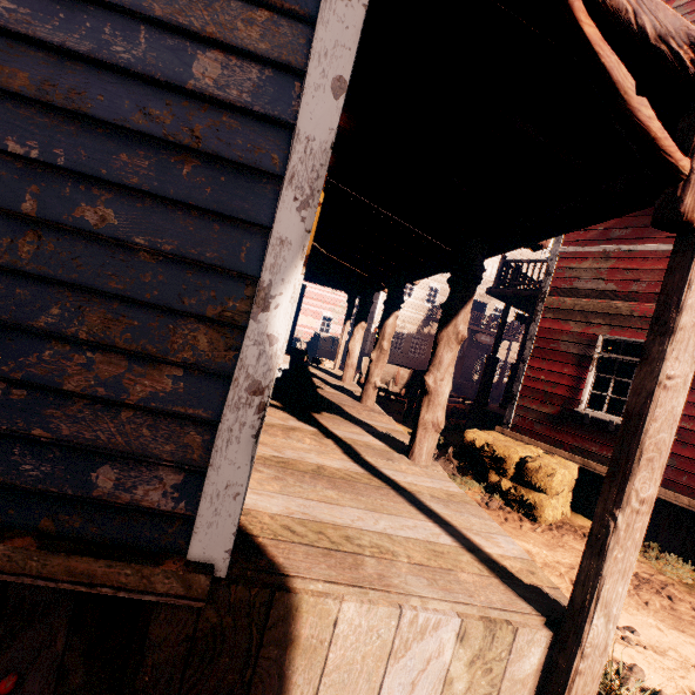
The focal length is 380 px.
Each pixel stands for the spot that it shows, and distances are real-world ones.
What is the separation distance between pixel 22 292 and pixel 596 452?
27.0 feet

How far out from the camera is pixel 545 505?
6022 millimetres

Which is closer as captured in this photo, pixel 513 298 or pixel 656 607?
pixel 656 607

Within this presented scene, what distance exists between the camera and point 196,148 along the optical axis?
1501 mm

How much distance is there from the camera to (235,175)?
60.8 inches

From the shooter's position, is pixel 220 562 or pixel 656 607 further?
pixel 656 607

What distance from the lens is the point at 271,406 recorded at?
4762 millimetres

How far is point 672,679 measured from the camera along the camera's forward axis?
3241 millimetres

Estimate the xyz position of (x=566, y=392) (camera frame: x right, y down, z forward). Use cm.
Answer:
(429, 89, 745)

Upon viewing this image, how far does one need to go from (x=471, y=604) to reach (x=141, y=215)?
7.75 feet

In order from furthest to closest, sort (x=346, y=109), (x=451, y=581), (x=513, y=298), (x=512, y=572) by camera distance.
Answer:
1. (x=513, y=298)
2. (x=346, y=109)
3. (x=512, y=572)
4. (x=451, y=581)

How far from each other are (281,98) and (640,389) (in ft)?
6.81

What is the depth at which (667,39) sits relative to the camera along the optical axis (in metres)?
1.60

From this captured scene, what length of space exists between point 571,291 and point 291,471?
7234 millimetres

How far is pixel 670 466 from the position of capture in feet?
20.0

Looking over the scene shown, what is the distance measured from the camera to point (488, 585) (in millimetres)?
2099

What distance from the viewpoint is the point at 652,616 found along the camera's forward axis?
164 inches

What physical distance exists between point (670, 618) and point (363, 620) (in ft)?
15.5

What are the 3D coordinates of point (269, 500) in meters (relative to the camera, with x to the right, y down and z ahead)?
(-0.50, 0.97, 2.37)

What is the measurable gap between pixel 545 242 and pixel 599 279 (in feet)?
15.1

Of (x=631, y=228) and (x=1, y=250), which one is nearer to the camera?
(x=1, y=250)

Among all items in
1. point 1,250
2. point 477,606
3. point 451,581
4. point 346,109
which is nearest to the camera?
point 1,250

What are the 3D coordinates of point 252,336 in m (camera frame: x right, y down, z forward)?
(-0.40, -0.05, 1.57)
